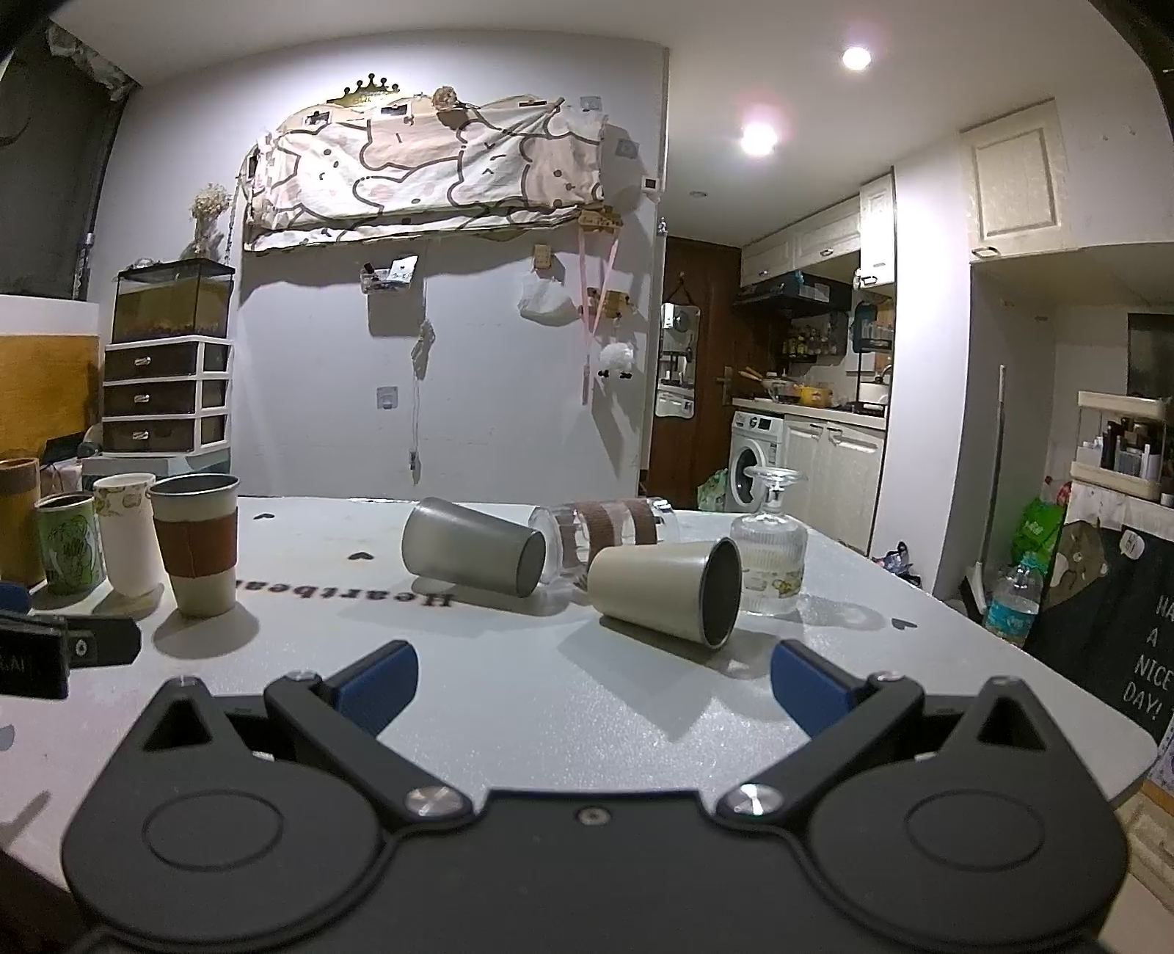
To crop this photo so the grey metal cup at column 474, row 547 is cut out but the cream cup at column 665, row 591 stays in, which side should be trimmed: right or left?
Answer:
Left.
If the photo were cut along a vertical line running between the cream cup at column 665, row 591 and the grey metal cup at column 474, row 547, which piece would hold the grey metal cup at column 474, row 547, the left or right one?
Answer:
Left.
